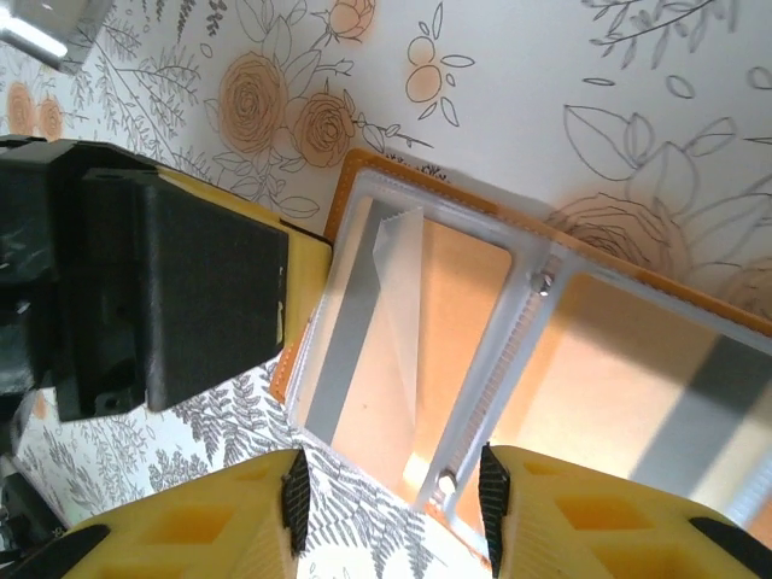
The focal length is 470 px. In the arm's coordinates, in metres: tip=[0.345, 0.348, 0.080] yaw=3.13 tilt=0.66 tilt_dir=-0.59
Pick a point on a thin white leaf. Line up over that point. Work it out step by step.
Thin white leaf: at (298, 72)
Spot straight below the gripper: (490, 396)
Error right in the picture ~ -0.078 m
Error up in the picture ~ 0.109 m
Picture right, in the arm's axes = (cos(yaw), sin(yaw)) = (cos(3.13), sin(3.13)) = (-1.000, 0.012)
Picture up, in the arm's axes = (-sin(yaw), cos(yaw)) = (-0.012, -1.000)
Move = error right * picture right + error up * picture up = -0.078 * (-1.000, 0.012) + 0.109 * (-0.012, -1.000) = (0.077, -0.110) m
Target = tip + move = (0.345, 0.348) + (0.077, -0.110) = (0.422, 0.238) m
Distance to move = sqrt(0.077**2 + (-0.110)**2) = 0.134 m
Lined up to begin with (within 0.02 m)? 0.134 >= 0.02, so no
